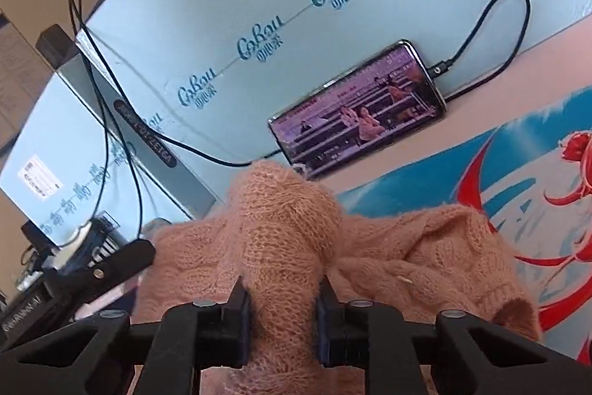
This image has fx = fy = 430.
> How wide is the phone where the fingers would close on it?
[a] 222 mm [b] 128 mm [c] 74 mm
[c]
> How much distance separates the camera from the phone?
[a] 716 mm [b] 357 mm
[b]
